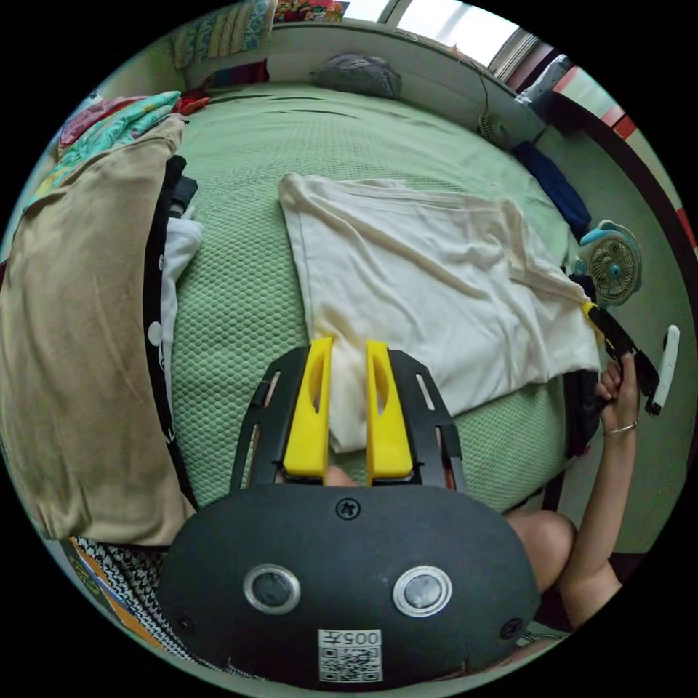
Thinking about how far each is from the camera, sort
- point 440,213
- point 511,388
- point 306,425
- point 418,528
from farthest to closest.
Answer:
point 440,213 → point 511,388 → point 306,425 → point 418,528

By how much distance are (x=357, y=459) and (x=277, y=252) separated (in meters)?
0.213

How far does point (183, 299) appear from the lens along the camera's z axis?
0.152 m

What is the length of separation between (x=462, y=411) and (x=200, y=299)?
0.956 ft

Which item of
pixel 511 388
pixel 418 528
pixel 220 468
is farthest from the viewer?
pixel 511 388

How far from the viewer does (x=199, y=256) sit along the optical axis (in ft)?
0.526

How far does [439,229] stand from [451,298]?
11.6 cm

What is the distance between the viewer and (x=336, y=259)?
0.656 feet

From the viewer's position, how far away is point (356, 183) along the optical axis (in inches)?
9.07

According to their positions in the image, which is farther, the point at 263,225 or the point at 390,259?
the point at 390,259

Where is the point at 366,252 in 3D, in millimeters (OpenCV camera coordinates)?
(15, -111, 209)

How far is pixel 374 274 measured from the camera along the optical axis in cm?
21.0

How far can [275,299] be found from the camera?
173 mm

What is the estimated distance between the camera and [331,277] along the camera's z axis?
193 millimetres

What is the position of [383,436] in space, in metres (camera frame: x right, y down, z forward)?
(0.012, 0.031, 0.073)

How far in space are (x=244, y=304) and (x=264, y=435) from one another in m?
0.137

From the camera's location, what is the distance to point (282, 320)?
0.562 feet

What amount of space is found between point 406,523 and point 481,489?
24.2 centimetres

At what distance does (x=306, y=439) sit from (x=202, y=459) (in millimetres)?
154

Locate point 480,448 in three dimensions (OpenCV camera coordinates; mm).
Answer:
(154, 113, 201)

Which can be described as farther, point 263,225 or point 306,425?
point 263,225

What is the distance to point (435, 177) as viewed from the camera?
0.922ft

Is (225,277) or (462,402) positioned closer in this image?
(225,277)
